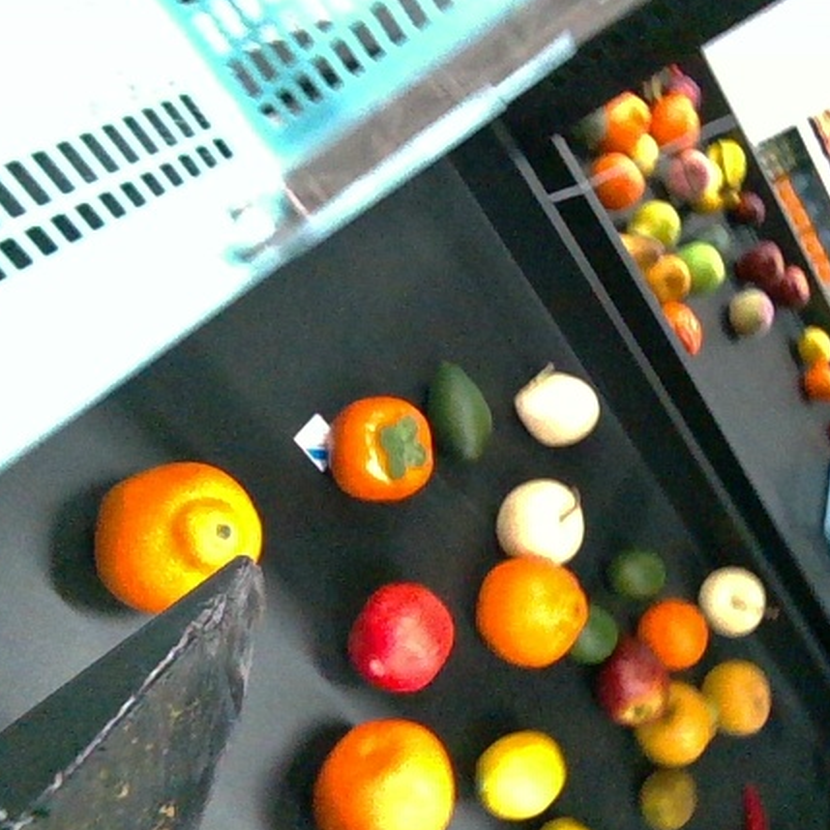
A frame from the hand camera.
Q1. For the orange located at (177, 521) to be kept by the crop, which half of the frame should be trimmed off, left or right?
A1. Right.

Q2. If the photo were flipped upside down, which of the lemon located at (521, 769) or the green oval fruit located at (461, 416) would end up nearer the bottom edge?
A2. The green oval fruit.

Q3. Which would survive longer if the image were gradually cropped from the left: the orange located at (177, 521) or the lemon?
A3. The lemon.

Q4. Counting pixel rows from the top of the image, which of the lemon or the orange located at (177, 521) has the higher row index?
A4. The lemon.

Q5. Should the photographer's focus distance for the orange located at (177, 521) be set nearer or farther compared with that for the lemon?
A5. Nearer.

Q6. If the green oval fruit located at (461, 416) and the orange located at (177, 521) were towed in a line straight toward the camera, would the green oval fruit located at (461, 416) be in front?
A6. No.

